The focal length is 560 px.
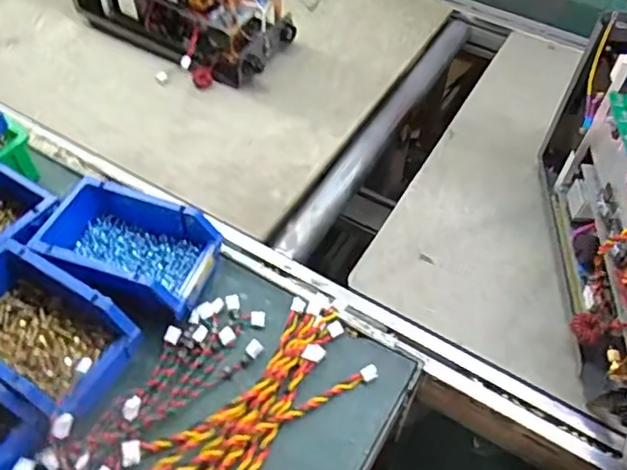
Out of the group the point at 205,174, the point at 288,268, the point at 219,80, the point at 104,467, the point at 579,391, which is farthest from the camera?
the point at 219,80

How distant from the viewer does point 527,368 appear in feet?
1.94

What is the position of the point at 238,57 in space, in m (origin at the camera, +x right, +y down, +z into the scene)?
(-0.109, -0.260, 0.813)

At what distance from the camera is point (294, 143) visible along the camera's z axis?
77.1 centimetres

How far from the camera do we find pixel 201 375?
1.858 ft

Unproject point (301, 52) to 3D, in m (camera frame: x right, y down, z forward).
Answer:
(-0.019, -0.290, 0.876)

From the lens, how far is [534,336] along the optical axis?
0.60 metres

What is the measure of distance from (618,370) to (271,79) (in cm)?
58.7

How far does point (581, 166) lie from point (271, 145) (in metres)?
0.39

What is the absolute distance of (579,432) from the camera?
1.828ft

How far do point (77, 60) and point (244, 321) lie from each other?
1.734 feet

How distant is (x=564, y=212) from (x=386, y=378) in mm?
306

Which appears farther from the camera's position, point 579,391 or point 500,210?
point 500,210

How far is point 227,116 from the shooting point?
0.80 meters

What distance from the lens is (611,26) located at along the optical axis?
1.829ft

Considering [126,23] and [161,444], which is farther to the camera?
[126,23]

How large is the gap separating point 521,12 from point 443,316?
635mm

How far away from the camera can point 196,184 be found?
72.9 centimetres

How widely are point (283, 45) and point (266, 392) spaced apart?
0.54 m

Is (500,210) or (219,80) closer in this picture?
(500,210)

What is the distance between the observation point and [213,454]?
520 millimetres

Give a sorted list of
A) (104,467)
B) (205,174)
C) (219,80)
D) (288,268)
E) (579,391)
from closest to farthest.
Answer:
(104,467) → (579,391) → (288,268) → (205,174) → (219,80)

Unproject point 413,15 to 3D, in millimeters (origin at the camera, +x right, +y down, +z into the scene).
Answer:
(175, -384, 945)
